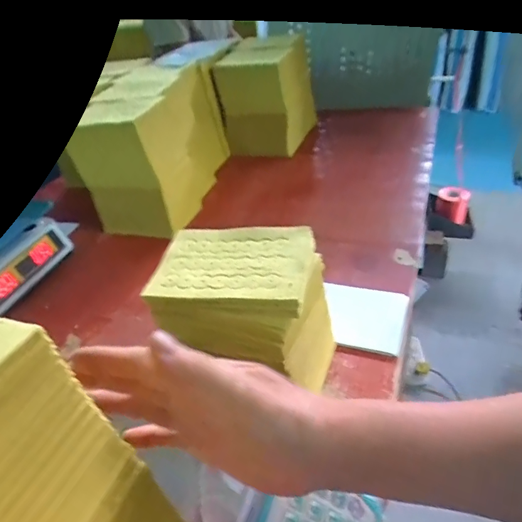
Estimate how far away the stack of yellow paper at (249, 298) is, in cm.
49.4
